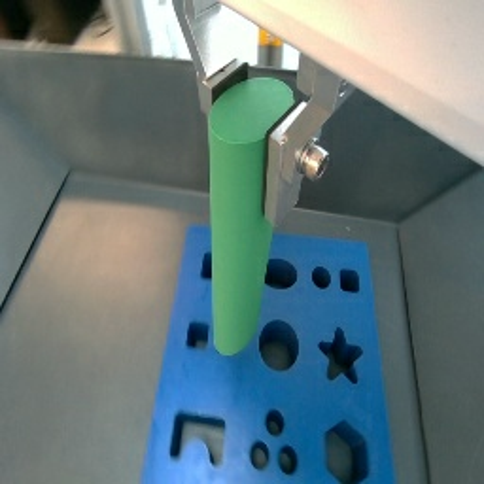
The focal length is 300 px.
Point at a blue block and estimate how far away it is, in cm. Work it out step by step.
Location: (305, 401)
Endpoints: (165, 355), (379, 355)
Size in the image = 379 - 165 = 214 px
Actual size ≈ 22.6 cm
Depth = focal length * actual size / size in the image = 300 * 22.6 / 214 = 31.7 cm
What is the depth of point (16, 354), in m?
0.368
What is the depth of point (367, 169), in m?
0.402
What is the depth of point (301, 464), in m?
0.269
